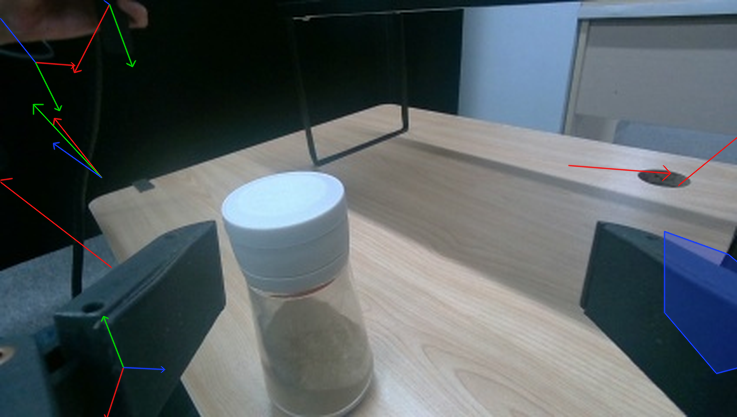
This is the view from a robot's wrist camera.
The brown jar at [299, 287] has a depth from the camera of 0.210 meters.
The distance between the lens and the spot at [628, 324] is 0.078 meters.
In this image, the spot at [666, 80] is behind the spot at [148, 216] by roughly 0.820 meters.
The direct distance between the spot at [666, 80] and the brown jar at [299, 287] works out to 1.699 meters.
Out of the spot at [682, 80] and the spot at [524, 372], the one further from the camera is the spot at [682, 80].
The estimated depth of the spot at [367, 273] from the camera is 0.385 meters.
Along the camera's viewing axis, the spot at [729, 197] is 0.469 meters out.
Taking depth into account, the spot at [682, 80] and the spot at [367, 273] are 1.562 meters apart.
